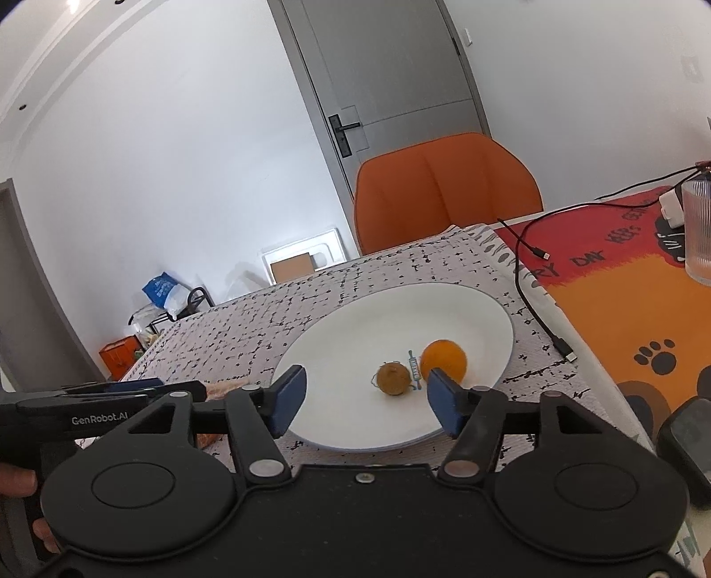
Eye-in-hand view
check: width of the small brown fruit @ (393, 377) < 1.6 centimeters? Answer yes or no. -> No.
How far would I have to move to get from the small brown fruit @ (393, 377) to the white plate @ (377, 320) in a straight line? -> Approximately 9.8 centimeters.
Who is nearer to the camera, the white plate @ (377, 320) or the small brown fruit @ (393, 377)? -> The small brown fruit.
